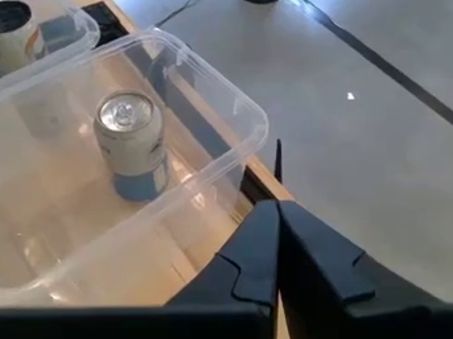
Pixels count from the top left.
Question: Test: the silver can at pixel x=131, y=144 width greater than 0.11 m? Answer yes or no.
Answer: No.

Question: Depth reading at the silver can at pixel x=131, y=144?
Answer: About 0.406 m.

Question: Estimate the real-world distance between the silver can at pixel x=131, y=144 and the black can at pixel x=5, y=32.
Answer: About 0.174 m.

